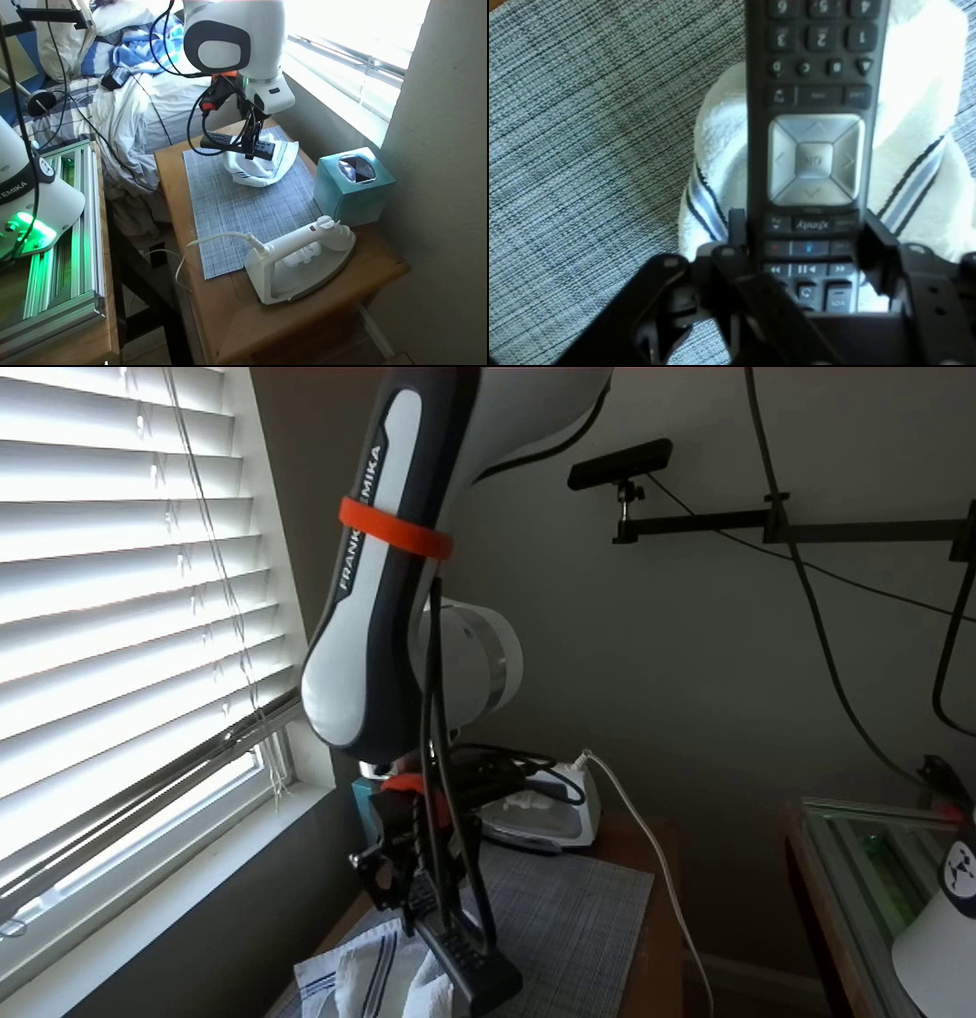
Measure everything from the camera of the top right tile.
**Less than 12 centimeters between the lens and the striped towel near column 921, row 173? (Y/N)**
N.

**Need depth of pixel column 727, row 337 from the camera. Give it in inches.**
4.5 inches.

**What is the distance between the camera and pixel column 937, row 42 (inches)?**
7.1 inches.

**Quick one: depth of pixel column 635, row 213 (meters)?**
0.258 meters.

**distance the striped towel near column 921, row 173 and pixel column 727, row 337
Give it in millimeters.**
154 millimeters.

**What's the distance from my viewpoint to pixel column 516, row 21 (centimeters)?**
23.4 centimeters.

